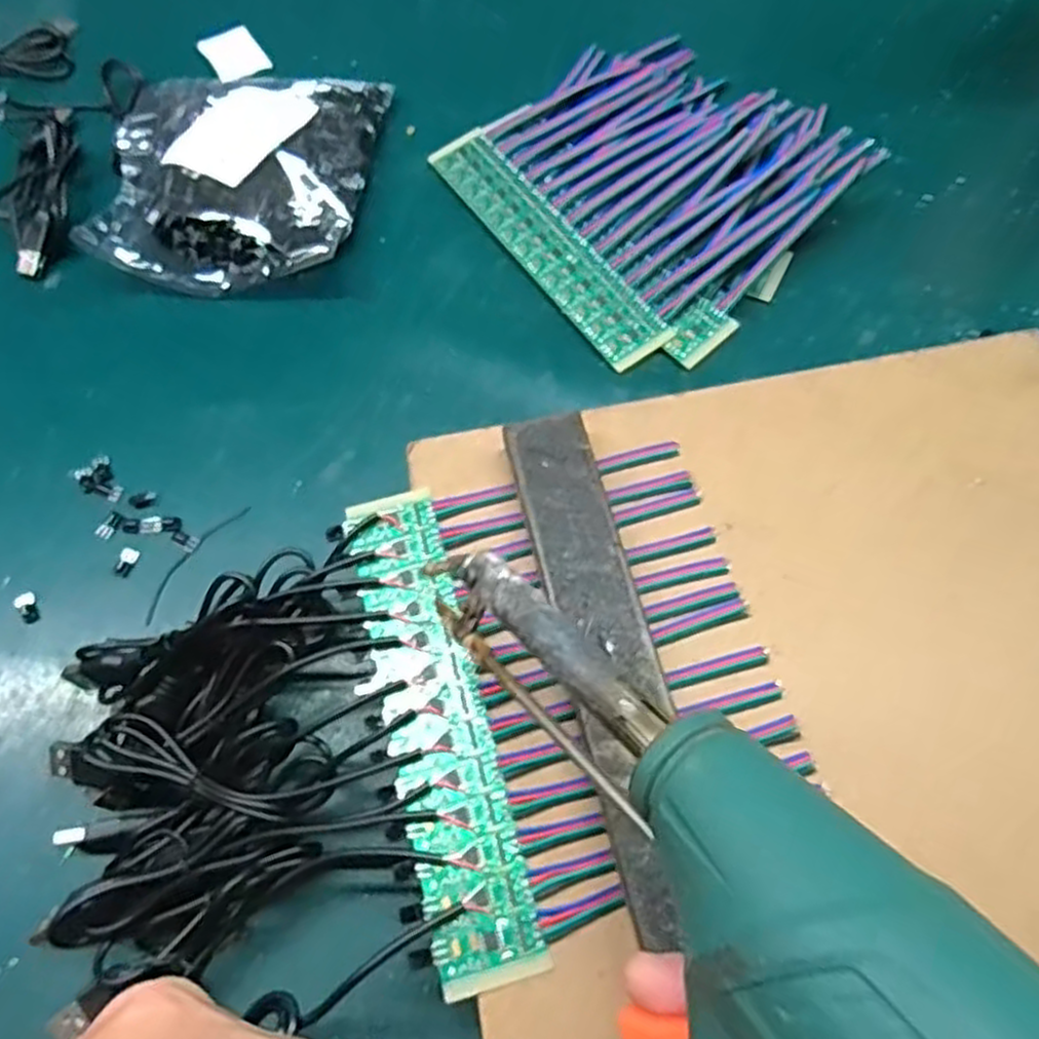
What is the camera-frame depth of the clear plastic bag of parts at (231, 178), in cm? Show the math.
Edge pixels: (71, 231), (352, 229)
Physical size parallel to the image plane ≈ 14.5 cm
Size in pixels = √((352 − 71)² + (231 − 229)²) = 281 px
Focal length ≈ 790 px
Depth = focal length × physical size / size in pixels = 790 × 14.5 / 281 = 40.8 cm
